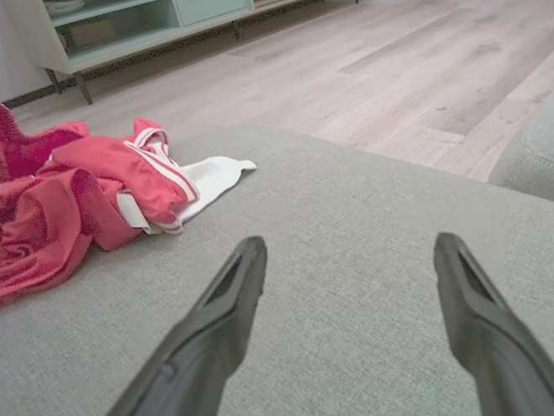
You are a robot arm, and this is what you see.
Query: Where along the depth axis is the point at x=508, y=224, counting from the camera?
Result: 11.3 in
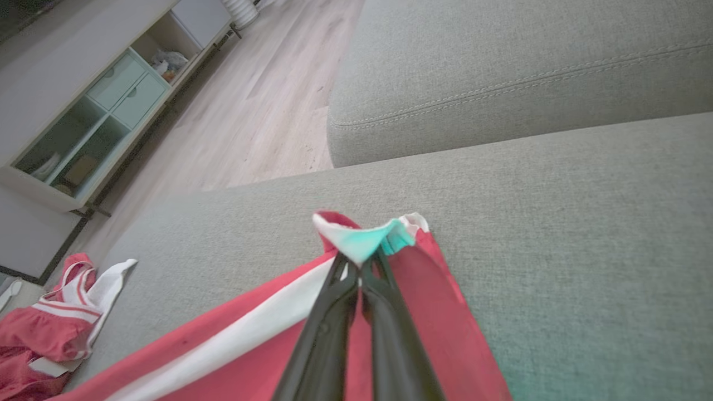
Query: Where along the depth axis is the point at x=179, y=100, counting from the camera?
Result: 89.8 in
